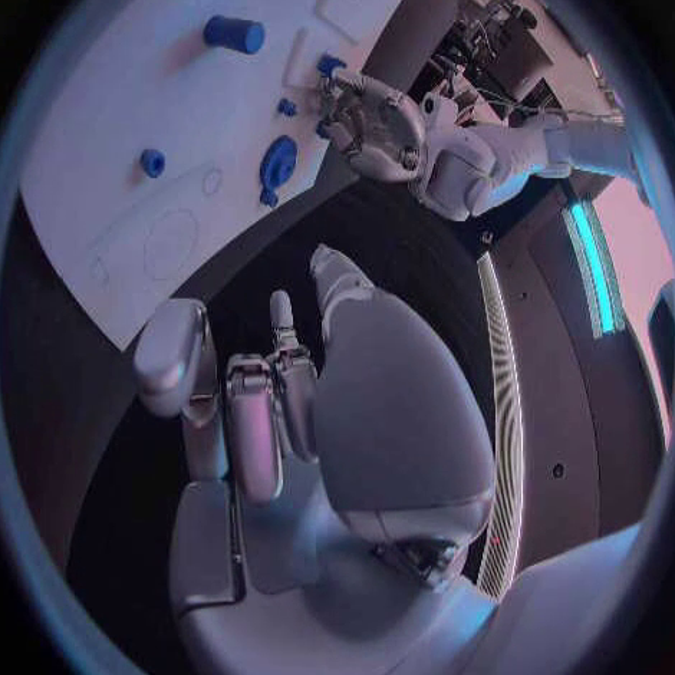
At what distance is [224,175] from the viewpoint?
5.71 inches

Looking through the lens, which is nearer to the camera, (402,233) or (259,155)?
(259,155)

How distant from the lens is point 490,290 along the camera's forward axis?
1.701m

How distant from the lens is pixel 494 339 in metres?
1.368

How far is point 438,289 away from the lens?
4.239 feet

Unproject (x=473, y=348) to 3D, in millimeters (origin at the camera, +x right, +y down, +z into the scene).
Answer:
(1013, 65, 1237)

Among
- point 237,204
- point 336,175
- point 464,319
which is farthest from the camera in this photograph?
point 464,319

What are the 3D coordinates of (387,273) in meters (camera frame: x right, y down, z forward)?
(0.287, -0.295, 1.073)

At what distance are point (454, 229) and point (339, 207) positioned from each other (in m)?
1.935

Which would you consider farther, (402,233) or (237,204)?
(402,233)

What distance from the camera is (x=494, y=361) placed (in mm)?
1266

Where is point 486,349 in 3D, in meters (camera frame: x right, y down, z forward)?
(1.239, 0.083, 1.335)

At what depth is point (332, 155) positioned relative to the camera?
33.7cm

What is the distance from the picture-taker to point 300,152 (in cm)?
23.6

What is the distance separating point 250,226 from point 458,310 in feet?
4.963

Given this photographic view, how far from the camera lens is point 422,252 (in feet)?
4.587

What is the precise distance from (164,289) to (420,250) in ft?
5.151

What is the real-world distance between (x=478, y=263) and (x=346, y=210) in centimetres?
203.3

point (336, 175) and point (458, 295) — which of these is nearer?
point (336, 175)

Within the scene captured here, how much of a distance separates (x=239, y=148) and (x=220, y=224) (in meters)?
0.076

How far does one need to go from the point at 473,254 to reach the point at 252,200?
287.4 centimetres

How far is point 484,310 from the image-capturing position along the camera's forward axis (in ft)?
5.301

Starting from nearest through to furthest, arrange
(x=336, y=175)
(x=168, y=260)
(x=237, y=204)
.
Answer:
(x=168, y=260) → (x=237, y=204) → (x=336, y=175)
